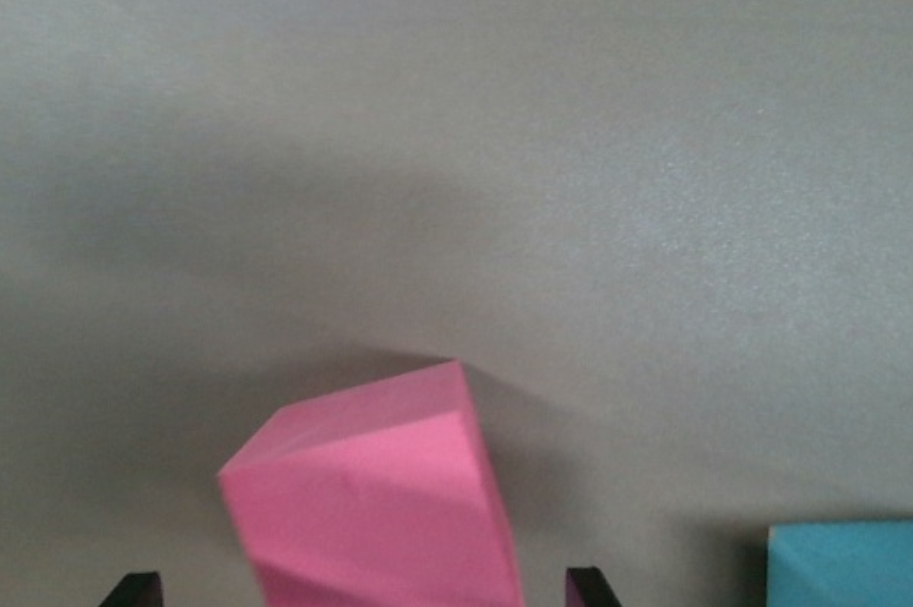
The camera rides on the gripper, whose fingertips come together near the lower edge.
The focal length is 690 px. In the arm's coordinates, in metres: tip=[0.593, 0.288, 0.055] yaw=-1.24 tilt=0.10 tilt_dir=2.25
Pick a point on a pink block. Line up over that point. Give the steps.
Pink block: at (362, 496)
Going straight down, the gripper lands at: (367, 579)
Offset right in the image ≈ 0.000 m
Offset up in the image ≈ 0.024 m
Image right, in the arm's axes = (cos(yaw), sin(yaw)) = (cos(-1.24), sin(-1.24)) = (0.325, -0.946)
Image up, in the arm's axes = (-sin(yaw), cos(yaw)) = (0.946, 0.325)
Move = offset right × image right + offset up × image up = 0.000 × (0.325, -0.946) + 0.024 × (0.946, 0.325) = (0.023, 0.008) m
Target = tip + move = (0.593, 0.288) + (0.023, 0.008) = (0.616, 0.296) m
Distance to move = √(0.023² + 0.008²) = 0.024 m
Lined up before moving (within 0.02 m)? 0.024 ≥ 0.02, so no
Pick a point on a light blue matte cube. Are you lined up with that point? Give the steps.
Light blue matte cube: at (869, 597)
Going straight down, the gripper lands at: (367, 579)
Offset right in the image ≈ 0.122 m
Offset up in the image ≈ -0.007 m
Image right, in the arm's axes = (cos(yaw), sin(yaw)) = (cos(-1.24), sin(-1.24)) = (0.325, -0.946)
Image up, in the arm's axes = (-sin(yaw), cos(yaw)) = (0.946, 0.325)
Move = offset right × image right + offset up × image up = 0.122 × (0.325, -0.946) + (-0.007) × (0.946, 0.325) = (0.033, -0.118) m
Target = tip + move = (0.593, 0.288) + (0.033, -0.118) = (0.626, 0.170) m
Distance to move = √(0.033² + (-0.118)²) = 0.123 m
Lined up (within 0.02 m)? 0.123 ≥ 0.02, so no
